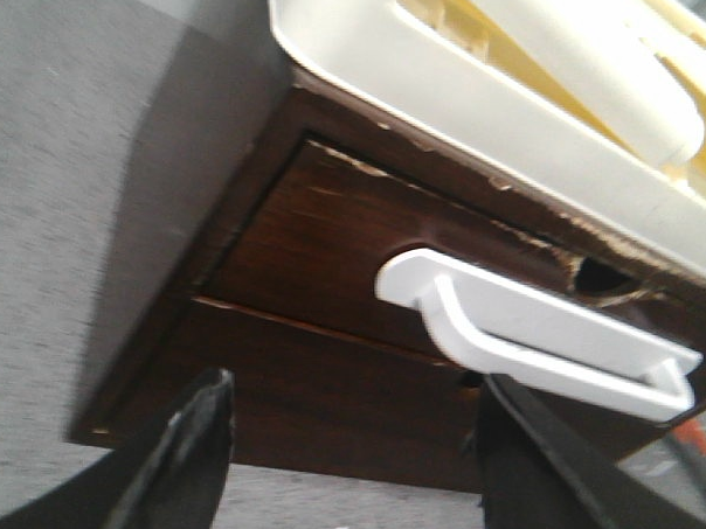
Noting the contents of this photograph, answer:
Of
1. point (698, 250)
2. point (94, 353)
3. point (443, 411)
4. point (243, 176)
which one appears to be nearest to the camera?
point (243, 176)

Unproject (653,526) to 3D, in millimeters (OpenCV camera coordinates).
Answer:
(35, 30, 67)

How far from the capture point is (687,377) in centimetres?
33.2

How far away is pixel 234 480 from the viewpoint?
0.31 metres

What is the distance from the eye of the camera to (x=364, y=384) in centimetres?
27.4

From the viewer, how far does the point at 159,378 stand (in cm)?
24.5

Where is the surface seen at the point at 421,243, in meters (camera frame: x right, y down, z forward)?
(0.026, -0.008, 0.216)

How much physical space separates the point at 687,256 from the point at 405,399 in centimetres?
14.6

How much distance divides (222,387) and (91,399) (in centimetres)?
17.8

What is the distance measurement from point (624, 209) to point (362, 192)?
4.35 inches

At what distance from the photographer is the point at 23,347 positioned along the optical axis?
0.29m

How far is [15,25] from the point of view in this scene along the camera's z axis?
455mm

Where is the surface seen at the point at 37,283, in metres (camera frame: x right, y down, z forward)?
(-0.171, 0.010, 0.319)

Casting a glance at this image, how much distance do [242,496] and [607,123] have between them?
0.807 ft

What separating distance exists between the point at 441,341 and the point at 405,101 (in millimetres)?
94

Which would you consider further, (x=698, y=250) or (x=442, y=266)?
(x=698, y=250)

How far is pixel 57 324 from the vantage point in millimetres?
310

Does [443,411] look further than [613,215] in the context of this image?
Yes

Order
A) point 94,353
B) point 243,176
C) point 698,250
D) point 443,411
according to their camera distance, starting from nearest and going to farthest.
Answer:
1. point 243,176
2. point 698,250
3. point 94,353
4. point 443,411

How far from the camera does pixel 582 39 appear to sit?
17.9 centimetres

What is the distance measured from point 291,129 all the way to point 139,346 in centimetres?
11.3

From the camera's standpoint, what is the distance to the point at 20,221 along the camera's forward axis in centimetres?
33.9

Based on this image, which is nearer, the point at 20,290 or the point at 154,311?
the point at 154,311
